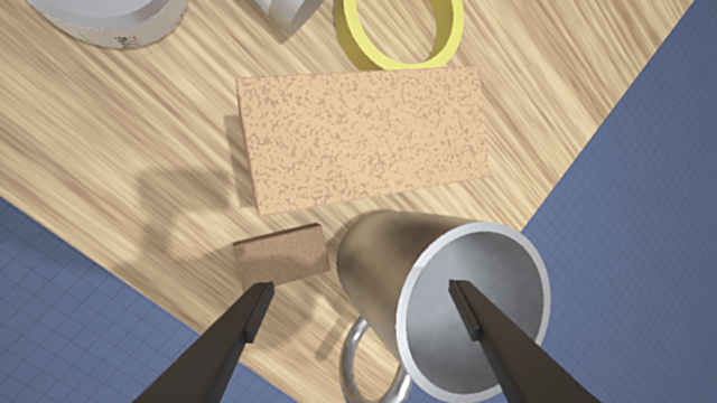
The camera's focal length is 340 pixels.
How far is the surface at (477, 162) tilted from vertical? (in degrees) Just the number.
90
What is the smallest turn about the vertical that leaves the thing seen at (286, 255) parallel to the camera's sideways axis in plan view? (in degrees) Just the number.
11
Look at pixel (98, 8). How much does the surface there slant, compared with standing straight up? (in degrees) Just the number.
90
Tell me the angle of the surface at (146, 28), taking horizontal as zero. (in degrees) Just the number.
90
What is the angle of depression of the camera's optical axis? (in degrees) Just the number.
71
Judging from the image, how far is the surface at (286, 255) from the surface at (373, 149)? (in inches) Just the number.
4
